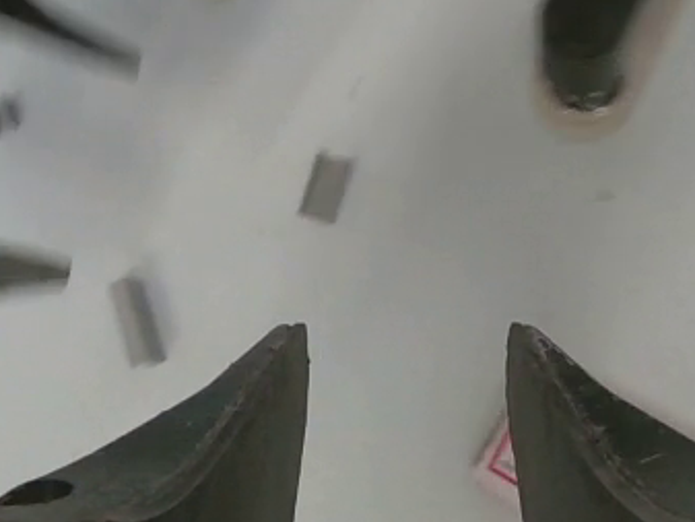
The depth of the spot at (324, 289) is 306 mm.
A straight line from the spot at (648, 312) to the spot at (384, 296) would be 94 mm long.
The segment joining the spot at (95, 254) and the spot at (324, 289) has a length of 103 mm.
